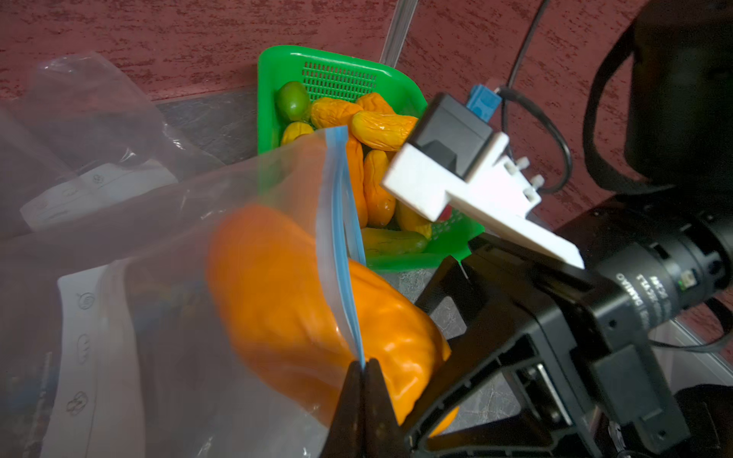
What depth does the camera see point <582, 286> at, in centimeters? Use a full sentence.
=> From where the picture was taken, point <582, 286> is about 9.9cm away.
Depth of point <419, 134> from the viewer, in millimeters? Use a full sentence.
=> The range from the camera to point <419, 134> is 108mm.
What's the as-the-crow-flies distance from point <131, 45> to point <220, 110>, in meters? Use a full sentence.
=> Taking depth into account, point <131, 45> and point <220, 110> are 0.124m apart.
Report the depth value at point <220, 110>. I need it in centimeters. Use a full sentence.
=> The depth of point <220, 110> is 42.9cm.
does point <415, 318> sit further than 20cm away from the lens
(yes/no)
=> No
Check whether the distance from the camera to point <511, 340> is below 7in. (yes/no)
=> Yes
